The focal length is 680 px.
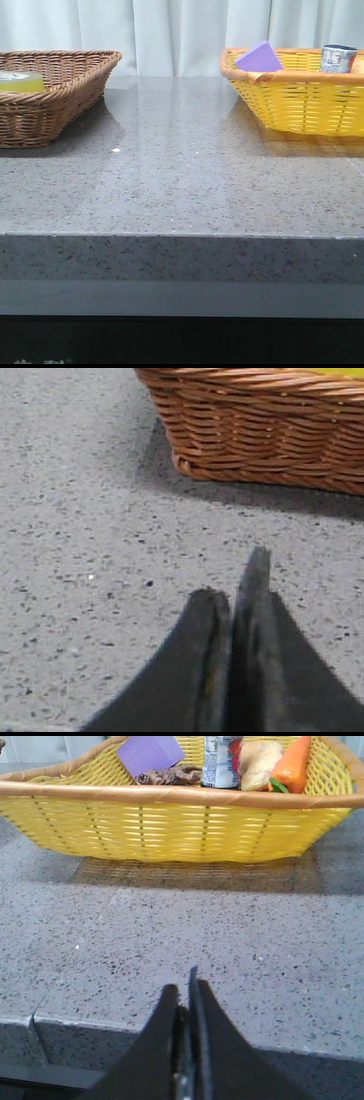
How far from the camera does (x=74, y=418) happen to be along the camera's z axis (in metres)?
0.367

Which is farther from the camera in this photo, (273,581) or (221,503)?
(221,503)

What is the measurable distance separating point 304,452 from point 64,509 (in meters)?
0.106

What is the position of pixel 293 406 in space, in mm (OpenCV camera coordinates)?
(45, -58, 267)

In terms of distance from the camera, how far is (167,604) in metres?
0.241

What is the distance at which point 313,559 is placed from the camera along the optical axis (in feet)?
0.894

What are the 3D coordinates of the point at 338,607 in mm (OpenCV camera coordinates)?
(57, 21, 247)

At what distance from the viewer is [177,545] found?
27.3 centimetres

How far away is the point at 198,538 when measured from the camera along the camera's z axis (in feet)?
0.912

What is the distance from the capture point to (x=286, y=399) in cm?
26.5

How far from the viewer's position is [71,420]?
1.197ft

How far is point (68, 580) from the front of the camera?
249mm

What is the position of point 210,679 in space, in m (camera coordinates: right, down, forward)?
(0.004, 0.017, 0.093)

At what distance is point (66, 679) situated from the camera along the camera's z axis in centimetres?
20.9

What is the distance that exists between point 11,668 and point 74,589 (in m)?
0.041

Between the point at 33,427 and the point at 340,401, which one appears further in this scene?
the point at 33,427

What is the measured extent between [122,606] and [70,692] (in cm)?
4.2

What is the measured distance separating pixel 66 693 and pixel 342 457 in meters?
0.158

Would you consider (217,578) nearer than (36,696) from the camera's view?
No

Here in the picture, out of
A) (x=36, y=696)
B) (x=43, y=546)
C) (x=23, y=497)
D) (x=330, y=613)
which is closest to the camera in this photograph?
(x=36, y=696)

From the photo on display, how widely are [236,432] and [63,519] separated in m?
0.081

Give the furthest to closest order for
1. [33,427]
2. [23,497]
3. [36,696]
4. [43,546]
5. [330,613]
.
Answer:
[33,427], [23,497], [43,546], [330,613], [36,696]

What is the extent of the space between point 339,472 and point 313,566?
5.8cm
